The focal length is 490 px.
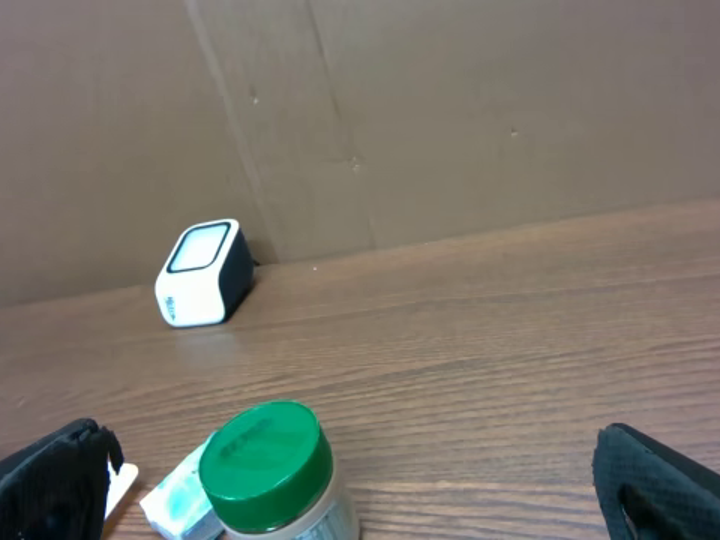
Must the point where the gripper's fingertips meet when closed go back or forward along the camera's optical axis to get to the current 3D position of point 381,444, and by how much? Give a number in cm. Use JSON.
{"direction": "forward", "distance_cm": 25.2}

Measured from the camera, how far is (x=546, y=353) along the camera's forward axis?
38.5 cm

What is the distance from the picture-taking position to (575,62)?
50.9cm

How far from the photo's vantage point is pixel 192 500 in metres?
0.303

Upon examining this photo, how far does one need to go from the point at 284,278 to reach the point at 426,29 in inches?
13.80

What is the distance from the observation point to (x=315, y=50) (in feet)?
1.848

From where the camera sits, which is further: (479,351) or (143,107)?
(143,107)

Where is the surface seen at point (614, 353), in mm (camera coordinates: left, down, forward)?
(-192, 63, 365)

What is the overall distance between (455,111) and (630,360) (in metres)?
0.336

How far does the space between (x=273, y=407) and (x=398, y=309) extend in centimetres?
24.8

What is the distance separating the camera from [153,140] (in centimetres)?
66.6

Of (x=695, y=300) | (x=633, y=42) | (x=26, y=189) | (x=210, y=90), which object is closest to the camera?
(x=695, y=300)

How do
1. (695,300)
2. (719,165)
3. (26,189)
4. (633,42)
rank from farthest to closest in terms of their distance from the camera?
1. (26,189)
2. (719,165)
3. (633,42)
4. (695,300)

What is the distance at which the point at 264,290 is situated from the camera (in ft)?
2.097

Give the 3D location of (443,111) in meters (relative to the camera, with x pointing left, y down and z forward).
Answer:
(-0.097, -0.184, 0.564)

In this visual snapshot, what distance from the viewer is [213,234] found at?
2.042 ft

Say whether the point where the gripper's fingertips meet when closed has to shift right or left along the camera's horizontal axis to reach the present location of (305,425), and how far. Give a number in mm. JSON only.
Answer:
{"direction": "left", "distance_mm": 29}

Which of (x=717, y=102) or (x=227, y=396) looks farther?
(x=717, y=102)

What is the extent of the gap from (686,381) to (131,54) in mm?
684

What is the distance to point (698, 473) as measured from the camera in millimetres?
70

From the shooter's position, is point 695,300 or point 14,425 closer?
point 695,300

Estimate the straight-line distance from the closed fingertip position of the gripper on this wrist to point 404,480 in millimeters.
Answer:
243

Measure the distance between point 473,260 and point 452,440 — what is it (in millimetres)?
269

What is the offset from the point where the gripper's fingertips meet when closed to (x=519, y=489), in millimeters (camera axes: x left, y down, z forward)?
(-94, 95, 191)

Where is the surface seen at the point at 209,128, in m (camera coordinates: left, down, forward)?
(0.198, -0.186, 0.639)

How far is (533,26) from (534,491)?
450mm

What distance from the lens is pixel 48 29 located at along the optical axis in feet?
2.049
